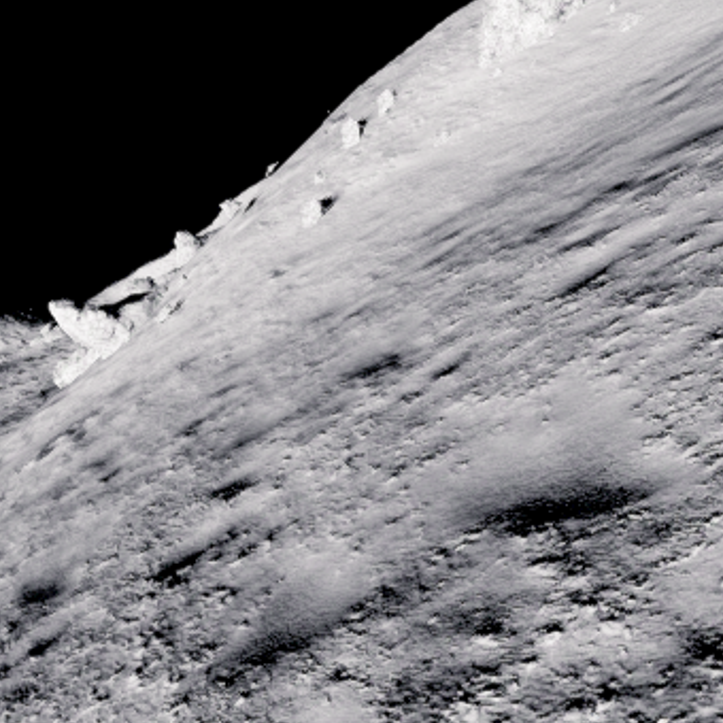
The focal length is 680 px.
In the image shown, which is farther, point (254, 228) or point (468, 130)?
point (254, 228)

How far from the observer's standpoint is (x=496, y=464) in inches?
155

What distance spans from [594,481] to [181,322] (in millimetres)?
16312

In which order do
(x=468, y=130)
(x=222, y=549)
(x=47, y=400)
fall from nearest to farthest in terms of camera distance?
1. (x=222, y=549)
2. (x=468, y=130)
3. (x=47, y=400)

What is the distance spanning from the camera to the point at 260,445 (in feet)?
23.3

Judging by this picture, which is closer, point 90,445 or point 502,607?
point 502,607

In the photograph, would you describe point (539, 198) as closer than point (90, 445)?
Yes

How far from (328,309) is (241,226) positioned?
12273mm

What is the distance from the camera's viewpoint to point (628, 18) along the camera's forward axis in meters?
15.7

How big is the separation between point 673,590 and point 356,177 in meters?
17.0

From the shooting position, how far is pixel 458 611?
2.92m

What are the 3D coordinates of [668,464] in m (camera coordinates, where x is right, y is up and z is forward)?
(1.40, -0.47, 2.94)

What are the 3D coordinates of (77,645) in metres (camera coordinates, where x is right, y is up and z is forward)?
(-2.21, -2.24, 5.27)

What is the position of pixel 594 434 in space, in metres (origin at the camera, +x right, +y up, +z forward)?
(1.27, -0.40, 3.56)

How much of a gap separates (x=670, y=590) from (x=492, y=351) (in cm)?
352

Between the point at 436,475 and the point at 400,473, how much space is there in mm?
423

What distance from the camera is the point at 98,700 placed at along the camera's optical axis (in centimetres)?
420

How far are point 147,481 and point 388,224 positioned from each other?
7.29 meters

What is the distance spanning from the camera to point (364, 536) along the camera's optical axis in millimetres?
4120

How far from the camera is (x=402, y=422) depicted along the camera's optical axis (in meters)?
5.54

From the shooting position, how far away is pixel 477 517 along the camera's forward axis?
11.7 feet

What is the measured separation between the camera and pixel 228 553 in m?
5.17

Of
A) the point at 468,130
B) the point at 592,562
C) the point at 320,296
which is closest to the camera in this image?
the point at 592,562
